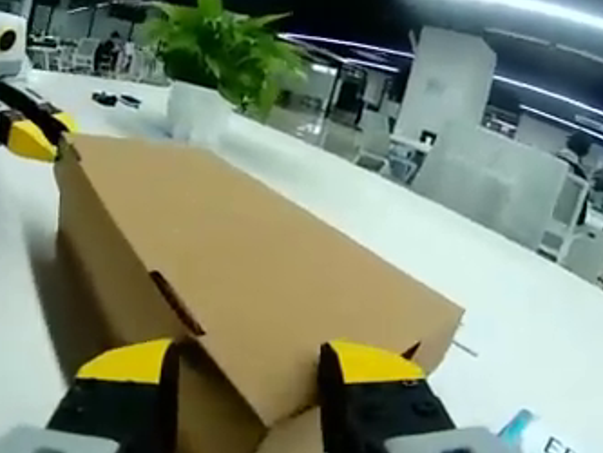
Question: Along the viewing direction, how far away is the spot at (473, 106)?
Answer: Approx. 194.6 in

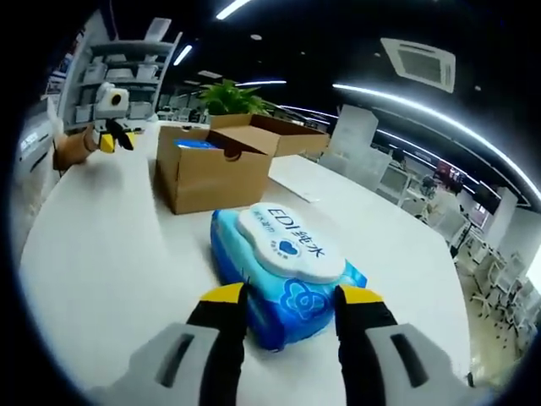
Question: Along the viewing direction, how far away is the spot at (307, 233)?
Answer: Approx. 5.6 in

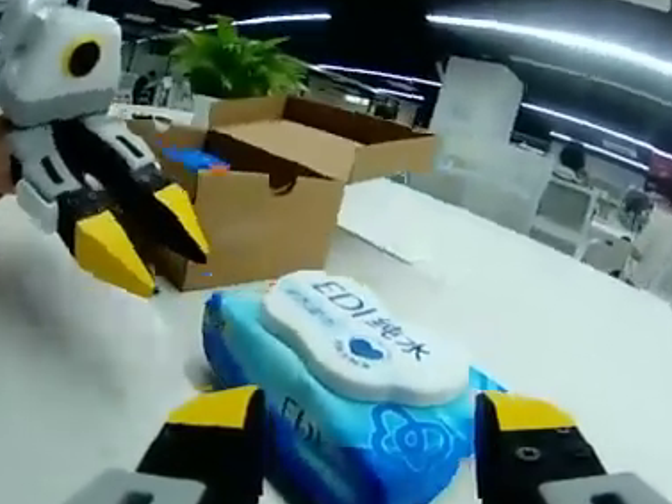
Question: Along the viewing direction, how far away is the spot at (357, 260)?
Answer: Approx. 16.9 in

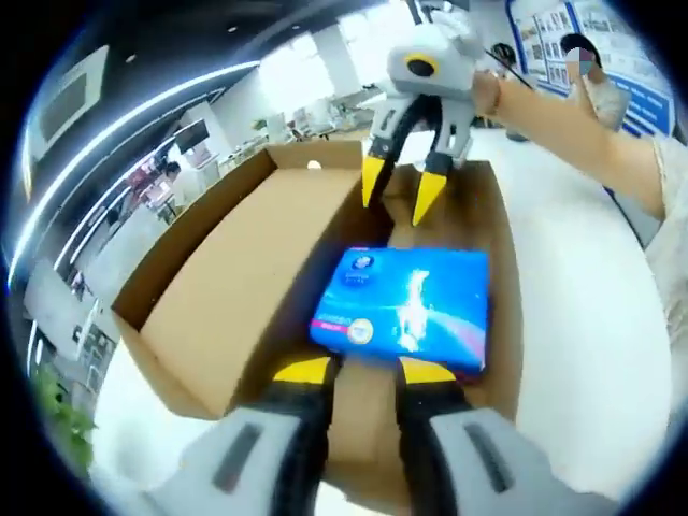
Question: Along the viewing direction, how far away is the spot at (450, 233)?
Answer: Approx. 10.6 in

